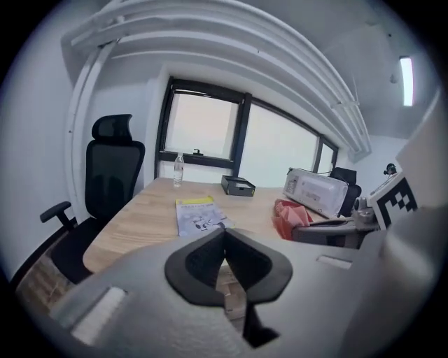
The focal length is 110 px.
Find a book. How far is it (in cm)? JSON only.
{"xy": [197, 213], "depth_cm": 41.0}
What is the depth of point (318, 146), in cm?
164.0
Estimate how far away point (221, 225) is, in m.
0.357
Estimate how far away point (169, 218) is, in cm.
36.3
